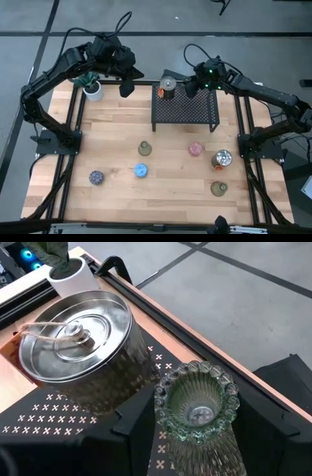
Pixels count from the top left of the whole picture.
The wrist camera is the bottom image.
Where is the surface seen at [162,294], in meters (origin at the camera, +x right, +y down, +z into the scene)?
(0.060, -0.544, 1.770)

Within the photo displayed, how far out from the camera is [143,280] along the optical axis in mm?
1942

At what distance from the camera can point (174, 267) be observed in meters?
1.943

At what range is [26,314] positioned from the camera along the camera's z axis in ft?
1.843

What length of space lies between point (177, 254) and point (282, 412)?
2.251 m

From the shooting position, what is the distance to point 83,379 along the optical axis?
4.83 inches

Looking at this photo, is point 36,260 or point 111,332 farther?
point 36,260

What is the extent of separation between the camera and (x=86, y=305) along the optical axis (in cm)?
15.9

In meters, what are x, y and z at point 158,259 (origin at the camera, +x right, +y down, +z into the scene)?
(0.026, -0.987, 2.077)

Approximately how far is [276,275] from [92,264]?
1562 mm

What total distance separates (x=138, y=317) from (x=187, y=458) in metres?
0.370

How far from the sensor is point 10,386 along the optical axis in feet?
1.442

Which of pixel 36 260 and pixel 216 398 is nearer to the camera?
pixel 216 398

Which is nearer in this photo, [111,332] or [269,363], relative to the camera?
[111,332]

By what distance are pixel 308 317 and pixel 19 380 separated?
1577 mm

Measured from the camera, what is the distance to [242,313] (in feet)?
4.780

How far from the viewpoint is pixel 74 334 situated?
14.1 centimetres
